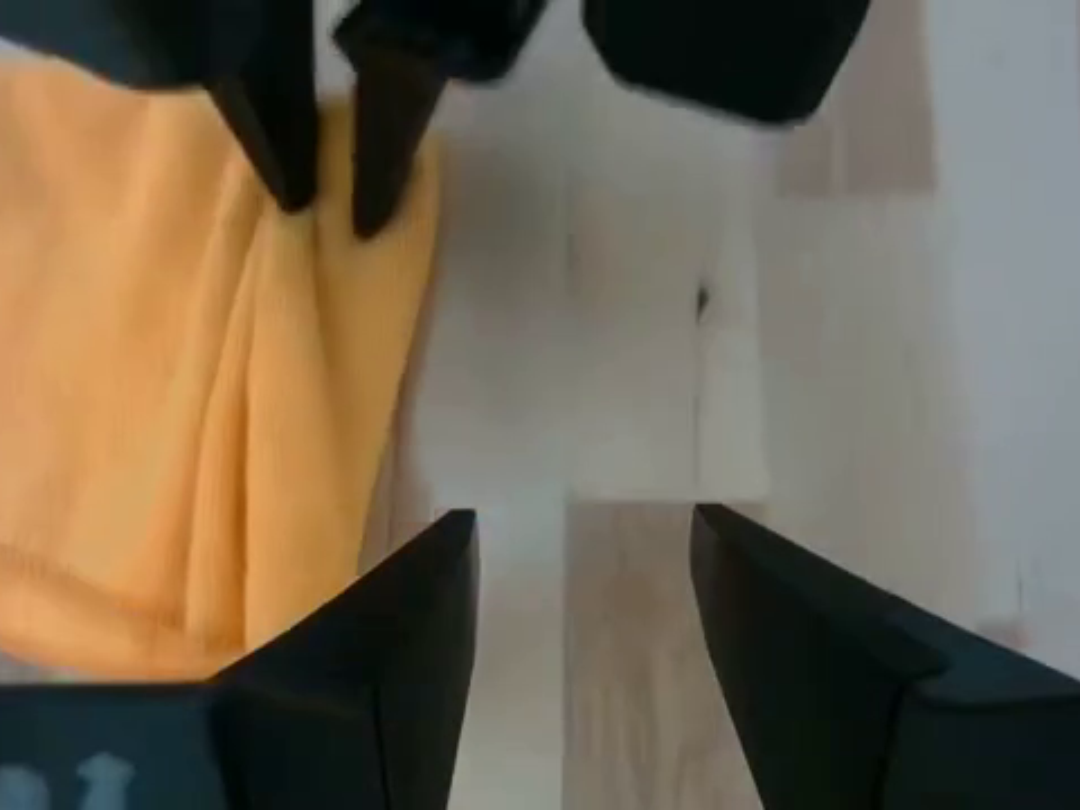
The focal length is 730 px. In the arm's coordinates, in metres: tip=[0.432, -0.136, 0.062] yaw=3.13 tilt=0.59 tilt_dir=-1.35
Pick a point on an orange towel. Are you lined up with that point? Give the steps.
Orange towel: pixel (88, 439)
Where the gripper would land: (599, 554)
Error right in the picture ≈ -0.129 m
Error up in the picture ≈ 0.030 m
Picture right, in the arm's axes = (cos(yaw), sin(yaw)) = (cos(3.13), sin(3.13)) = (-1.000, 0.012)
Picture up, in the arm's axes = (-sin(yaw), cos(yaw)) = (-0.012, -1.000)
Move = error right * picture right + error up * picture up = -0.129 * (-1.000, 0.012) + 0.030 * (-0.012, -1.000) = (0.129, -0.032) m
Goal = tip + move = (0.432, -0.136) + (0.129, -0.032) = (0.561, -0.168) m
Length of the move = sqrt(0.129^2 + (-0.032)^2) = 0.133 m
Lined up (within 0.02 m)? 0.133 >= 0.02, so no
